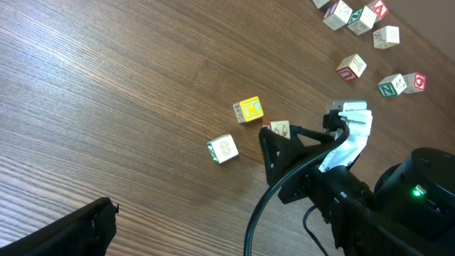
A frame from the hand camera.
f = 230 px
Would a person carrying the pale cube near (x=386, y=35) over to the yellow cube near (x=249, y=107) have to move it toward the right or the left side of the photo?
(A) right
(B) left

B

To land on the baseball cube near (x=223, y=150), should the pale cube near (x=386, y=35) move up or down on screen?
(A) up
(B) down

B

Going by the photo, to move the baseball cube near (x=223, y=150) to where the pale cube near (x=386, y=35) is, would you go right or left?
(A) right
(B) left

A

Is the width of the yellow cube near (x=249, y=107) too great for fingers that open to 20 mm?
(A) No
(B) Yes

B

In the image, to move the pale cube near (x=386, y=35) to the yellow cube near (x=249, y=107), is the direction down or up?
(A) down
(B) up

A

